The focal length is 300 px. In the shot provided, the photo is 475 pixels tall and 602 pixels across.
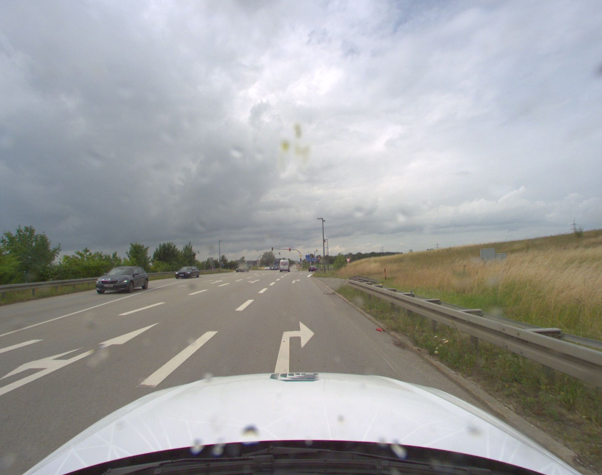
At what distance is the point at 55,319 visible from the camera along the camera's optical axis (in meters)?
8.55

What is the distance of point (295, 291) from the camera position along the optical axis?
17170mm

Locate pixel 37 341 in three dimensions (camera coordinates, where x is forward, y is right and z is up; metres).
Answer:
(5.95, -5.63, -2.18)

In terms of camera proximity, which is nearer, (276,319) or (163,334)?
(163,334)

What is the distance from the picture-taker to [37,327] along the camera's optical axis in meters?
7.33

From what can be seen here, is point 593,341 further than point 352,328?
No

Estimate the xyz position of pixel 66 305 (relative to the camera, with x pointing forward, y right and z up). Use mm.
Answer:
(12027, -9987, -2848)

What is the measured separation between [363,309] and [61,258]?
29.8 m

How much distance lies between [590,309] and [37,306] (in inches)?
662

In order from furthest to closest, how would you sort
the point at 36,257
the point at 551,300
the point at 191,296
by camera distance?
the point at 36,257 > the point at 191,296 > the point at 551,300

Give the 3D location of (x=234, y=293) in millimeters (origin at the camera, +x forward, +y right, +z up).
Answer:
(16003, -3681, -3090)

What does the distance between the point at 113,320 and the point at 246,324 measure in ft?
13.5

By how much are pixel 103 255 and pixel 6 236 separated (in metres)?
12.3

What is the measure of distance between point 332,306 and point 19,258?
949 inches

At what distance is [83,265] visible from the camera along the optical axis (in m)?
26.7

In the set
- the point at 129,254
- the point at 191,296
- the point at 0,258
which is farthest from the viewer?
the point at 129,254

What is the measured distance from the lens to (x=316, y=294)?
15288mm

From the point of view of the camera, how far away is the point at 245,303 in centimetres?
1185

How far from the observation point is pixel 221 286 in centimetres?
2168

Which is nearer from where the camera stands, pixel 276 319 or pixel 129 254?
pixel 276 319

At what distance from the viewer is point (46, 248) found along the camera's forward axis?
2239 centimetres

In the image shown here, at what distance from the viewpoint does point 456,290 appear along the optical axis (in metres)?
10.6

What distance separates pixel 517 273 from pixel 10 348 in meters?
13.2
